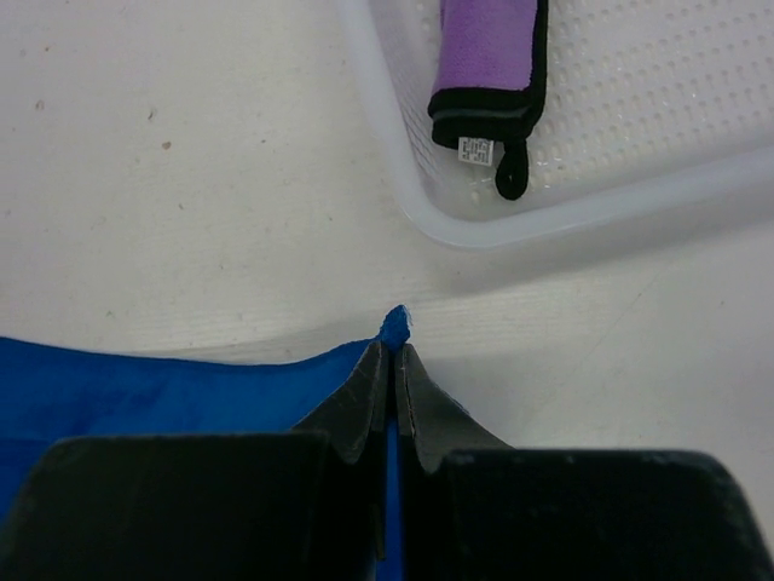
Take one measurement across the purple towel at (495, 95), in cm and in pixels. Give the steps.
Actual span ~ 6.2 cm
Edge pixels: (434, 88), (544, 101)
Apparent span = sqrt((544 - 434)**2 + (101 - 88)**2) = 111 px
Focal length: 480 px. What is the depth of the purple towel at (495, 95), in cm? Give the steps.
Distance = focal length * actual span / apparent span = 480 * 6.2 / 111 = 26.8 cm
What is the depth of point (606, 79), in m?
0.306
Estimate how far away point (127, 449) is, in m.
0.033
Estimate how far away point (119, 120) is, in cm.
34.2
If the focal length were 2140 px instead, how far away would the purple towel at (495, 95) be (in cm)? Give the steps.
Distance = focal length * actual span / apparent span = 2140 * 6.2 / 111 = 119.5 cm
